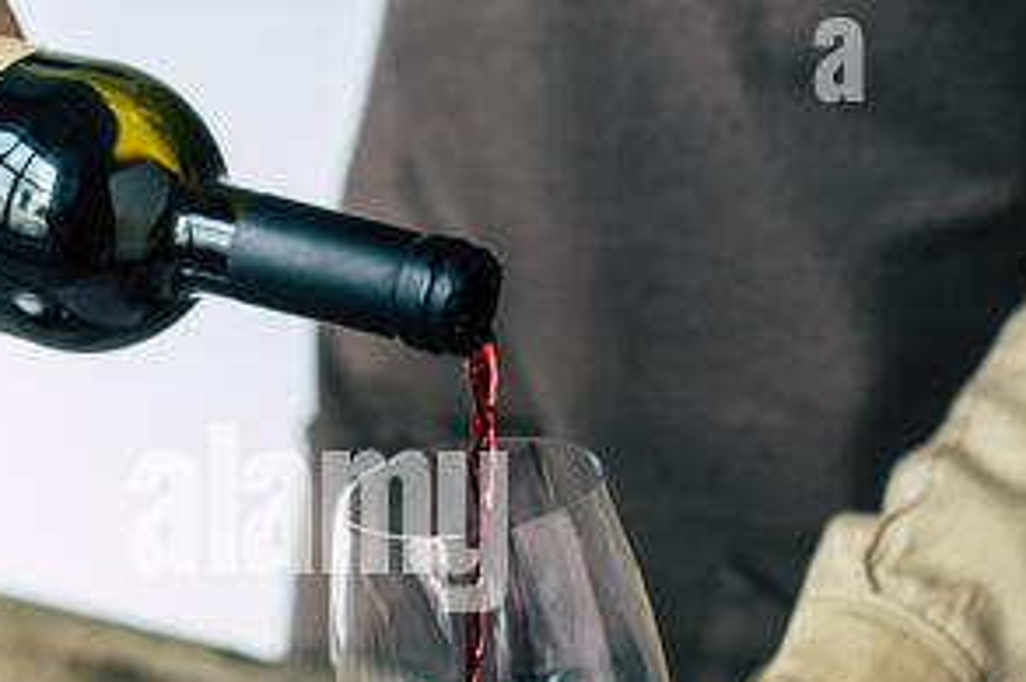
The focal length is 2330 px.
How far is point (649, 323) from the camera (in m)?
0.88
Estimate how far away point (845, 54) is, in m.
0.80
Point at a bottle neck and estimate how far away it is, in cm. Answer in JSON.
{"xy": [337, 267], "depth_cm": 58.8}
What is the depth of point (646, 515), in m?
0.92
